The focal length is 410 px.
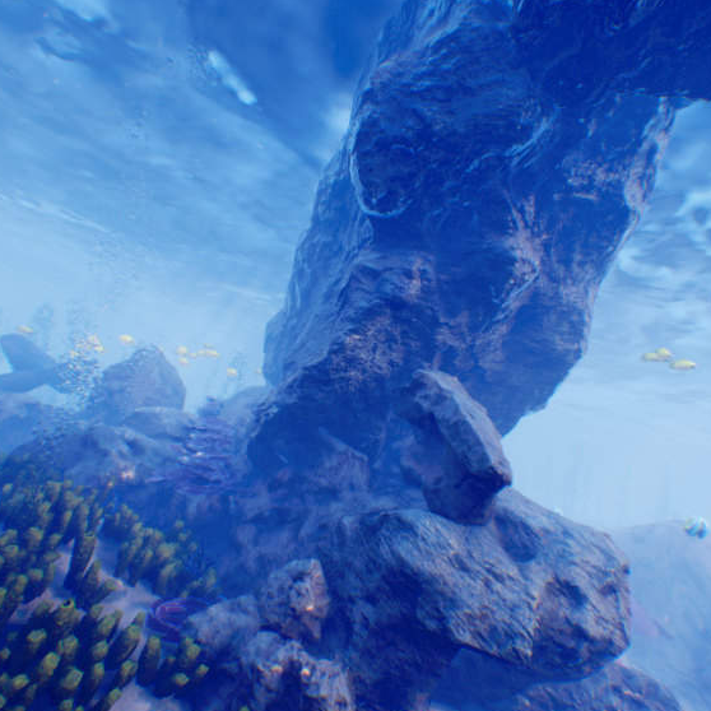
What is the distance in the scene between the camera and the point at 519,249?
7.62 metres

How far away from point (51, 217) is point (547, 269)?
3157 cm

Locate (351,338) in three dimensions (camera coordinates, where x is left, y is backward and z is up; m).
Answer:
(0.08, -7.70, 0.33)

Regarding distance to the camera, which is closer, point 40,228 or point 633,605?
point 633,605

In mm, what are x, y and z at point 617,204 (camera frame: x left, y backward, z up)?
(-5283, -8157, 3050)

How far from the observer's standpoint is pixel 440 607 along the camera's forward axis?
503 cm

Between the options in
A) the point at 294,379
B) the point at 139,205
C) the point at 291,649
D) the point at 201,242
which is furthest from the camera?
the point at 201,242

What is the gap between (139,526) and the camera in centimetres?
652

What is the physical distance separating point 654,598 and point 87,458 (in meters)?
16.6

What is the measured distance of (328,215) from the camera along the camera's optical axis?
11.9 meters

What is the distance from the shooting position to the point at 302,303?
13529mm

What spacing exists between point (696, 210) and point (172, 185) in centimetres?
2020

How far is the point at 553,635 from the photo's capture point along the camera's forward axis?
17.4 ft

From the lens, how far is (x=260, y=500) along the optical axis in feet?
26.4

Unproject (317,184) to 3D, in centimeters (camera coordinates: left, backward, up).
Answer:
(113, -1226, 517)

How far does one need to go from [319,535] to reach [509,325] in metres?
5.88

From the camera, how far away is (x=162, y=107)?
44.6 feet

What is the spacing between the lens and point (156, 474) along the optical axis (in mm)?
8171

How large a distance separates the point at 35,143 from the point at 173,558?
67.3 feet

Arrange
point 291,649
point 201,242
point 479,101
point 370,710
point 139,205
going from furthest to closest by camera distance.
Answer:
point 201,242, point 139,205, point 479,101, point 370,710, point 291,649

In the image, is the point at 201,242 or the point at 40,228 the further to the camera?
the point at 40,228

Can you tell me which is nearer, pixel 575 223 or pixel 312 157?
pixel 575 223

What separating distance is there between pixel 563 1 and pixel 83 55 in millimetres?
13486
